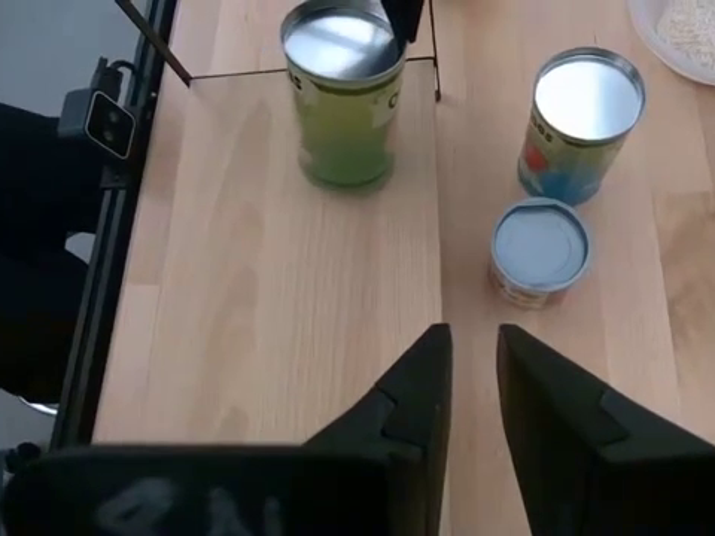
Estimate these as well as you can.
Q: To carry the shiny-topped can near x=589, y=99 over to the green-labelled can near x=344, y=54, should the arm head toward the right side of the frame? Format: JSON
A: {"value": "no"}
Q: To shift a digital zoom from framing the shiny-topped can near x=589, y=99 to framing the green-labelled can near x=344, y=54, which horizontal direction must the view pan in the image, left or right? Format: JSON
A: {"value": "left"}
